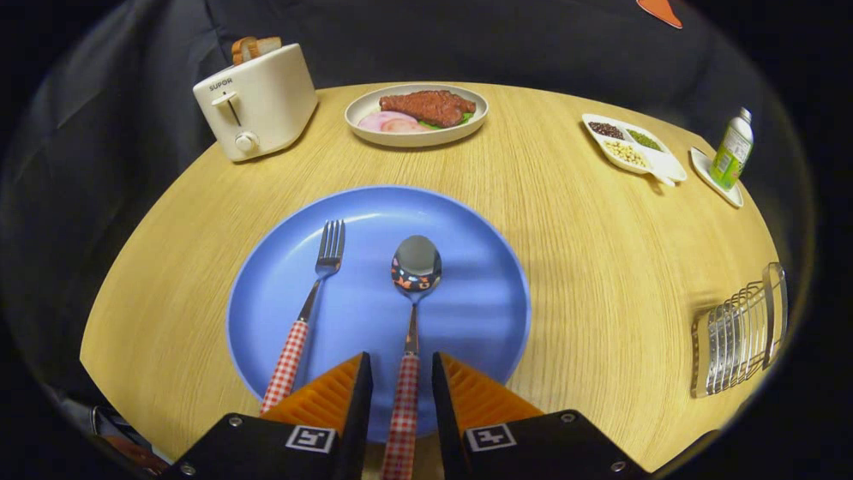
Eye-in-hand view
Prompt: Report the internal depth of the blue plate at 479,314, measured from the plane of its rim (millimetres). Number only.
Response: 29

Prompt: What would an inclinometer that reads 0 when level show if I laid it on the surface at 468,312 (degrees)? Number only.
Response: 9

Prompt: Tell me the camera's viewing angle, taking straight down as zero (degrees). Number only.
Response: 35

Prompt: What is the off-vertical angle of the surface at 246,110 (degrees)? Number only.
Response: 1

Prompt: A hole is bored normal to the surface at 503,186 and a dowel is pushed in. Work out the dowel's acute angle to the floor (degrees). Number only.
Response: 90

